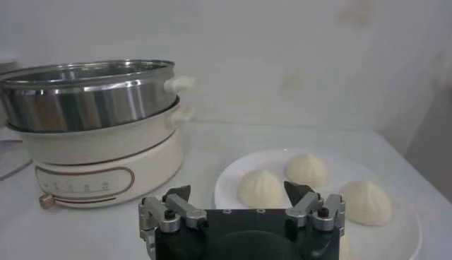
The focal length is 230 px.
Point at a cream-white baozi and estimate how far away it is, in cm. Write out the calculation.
Position in the image: (366, 197)
Edge pixels: (366, 181), (366, 225)
Span in pixels = 225 - 181 = 44 px
Real span: about 6.6 cm
Depth = focal length * real span / span in pixels = 230 * 6.6 / 44 = 34.5 cm
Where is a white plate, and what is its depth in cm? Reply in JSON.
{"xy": [390, 242], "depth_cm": 31.5}
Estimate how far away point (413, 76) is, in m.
0.624
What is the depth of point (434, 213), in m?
0.382
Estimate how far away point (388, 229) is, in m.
0.337
